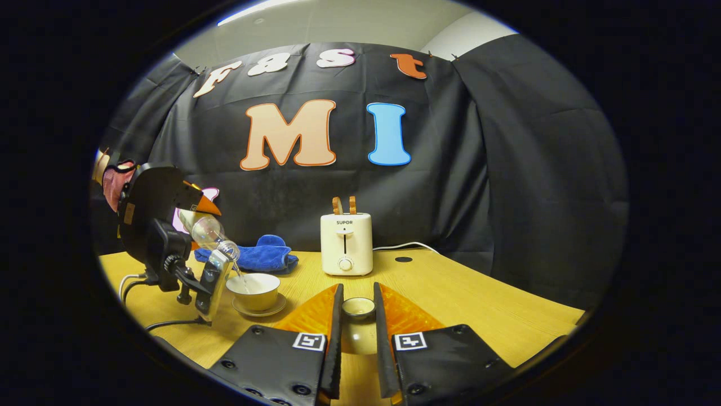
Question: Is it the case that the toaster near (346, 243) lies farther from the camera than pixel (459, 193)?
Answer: no

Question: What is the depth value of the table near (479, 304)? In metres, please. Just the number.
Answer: 0.207

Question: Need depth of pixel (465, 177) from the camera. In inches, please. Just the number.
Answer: 24.1

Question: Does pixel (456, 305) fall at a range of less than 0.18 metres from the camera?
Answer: no

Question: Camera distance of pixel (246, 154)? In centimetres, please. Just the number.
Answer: 58.8

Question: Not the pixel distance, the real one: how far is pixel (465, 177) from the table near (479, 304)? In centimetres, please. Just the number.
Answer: 55.4

